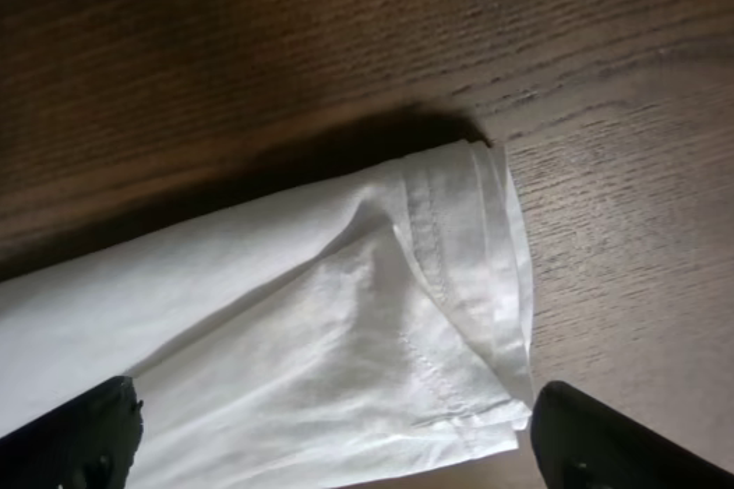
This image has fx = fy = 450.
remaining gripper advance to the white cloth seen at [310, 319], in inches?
1.8

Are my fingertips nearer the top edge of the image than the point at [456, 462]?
yes

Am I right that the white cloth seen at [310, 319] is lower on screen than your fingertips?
no

